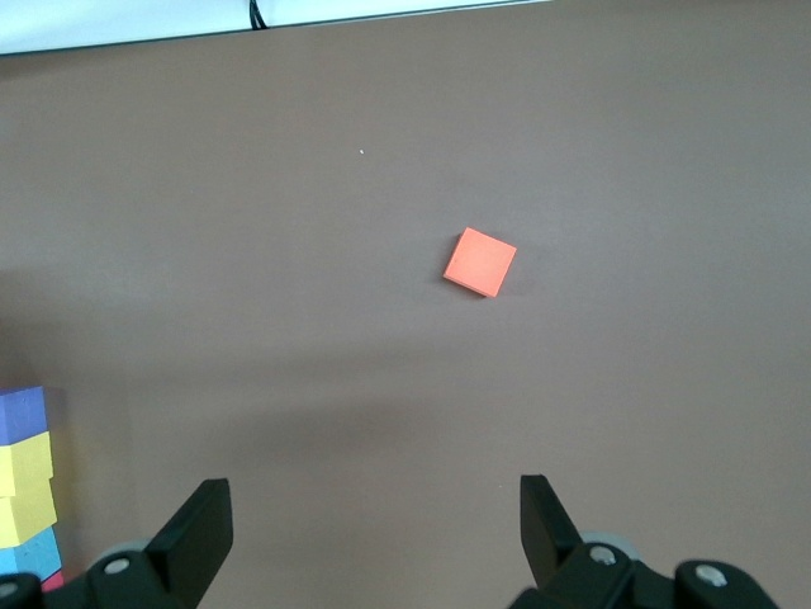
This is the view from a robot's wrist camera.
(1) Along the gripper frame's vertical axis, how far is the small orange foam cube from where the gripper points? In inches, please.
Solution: 2.6 in up
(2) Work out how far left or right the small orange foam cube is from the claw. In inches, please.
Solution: 3.7 in to the right
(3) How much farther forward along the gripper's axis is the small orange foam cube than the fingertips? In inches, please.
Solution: 15.6 in
